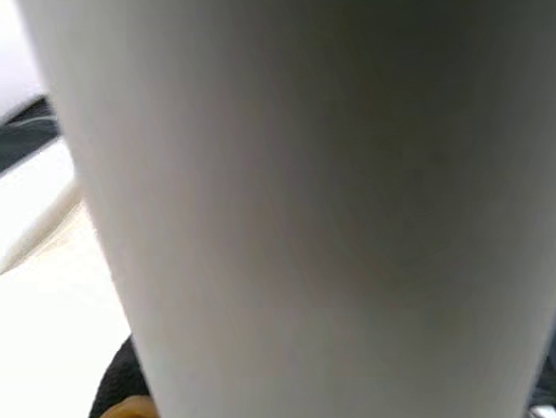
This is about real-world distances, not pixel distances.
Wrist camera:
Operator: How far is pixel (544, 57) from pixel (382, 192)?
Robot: Measured point to point, pixel (544, 57) and pixel (382, 192) are 1.9 centimeters apart.
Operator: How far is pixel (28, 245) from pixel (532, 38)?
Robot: Measured point to point, pixel (28, 245) and pixel (532, 38) are 38.5 centimeters apart.
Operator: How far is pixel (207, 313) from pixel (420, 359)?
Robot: Measured point to point, pixel (207, 313) and pixel (420, 359) are 2.8 centimeters apart.
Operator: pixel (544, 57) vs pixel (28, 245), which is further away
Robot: Between pixel (544, 57) and pixel (28, 245), the one lying at greater depth is pixel (28, 245).
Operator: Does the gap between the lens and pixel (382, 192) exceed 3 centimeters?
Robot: yep
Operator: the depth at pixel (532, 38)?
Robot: From the lens, pixel (532, 38) is about 4.0 centimeters away.
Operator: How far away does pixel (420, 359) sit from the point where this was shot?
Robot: The distance between the lens and pixel (420, 359) is 5.6 centimeters.
